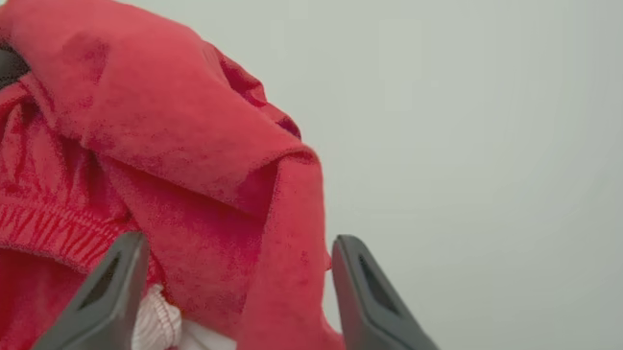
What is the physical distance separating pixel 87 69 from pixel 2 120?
0.124 feet

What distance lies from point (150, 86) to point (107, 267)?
0.05 meters

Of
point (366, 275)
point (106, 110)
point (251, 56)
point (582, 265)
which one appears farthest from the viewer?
point (251, 56)

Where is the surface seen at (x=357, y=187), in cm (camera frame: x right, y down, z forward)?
(6.2, 1.8, 67.5)

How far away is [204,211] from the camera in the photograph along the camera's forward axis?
13.2cm

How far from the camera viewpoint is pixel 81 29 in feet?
0.42

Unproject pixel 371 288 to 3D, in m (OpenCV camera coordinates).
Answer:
(0.012, 0.023, 0.096)

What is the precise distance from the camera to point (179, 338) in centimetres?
13.3

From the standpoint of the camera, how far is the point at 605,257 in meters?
0.58

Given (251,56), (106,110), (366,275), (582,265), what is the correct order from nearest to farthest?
(366,275), (106,110), (582,265), (251,56)

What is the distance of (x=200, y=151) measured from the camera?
117 mm

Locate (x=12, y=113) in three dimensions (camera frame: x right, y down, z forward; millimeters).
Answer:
(-92, -19, 135)

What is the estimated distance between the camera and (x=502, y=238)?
0.62 m

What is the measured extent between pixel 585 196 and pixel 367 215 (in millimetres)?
256

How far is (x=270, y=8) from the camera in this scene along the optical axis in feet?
2.19

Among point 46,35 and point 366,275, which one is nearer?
point 366,275

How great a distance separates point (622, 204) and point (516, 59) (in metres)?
0.20

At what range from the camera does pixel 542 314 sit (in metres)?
0.62

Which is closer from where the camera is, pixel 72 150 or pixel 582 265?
pixel 72 150

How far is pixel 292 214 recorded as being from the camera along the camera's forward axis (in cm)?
11.3

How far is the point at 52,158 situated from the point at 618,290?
2.104ft

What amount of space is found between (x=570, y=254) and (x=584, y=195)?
0.243 feet

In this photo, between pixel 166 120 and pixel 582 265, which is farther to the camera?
pixel 582 265
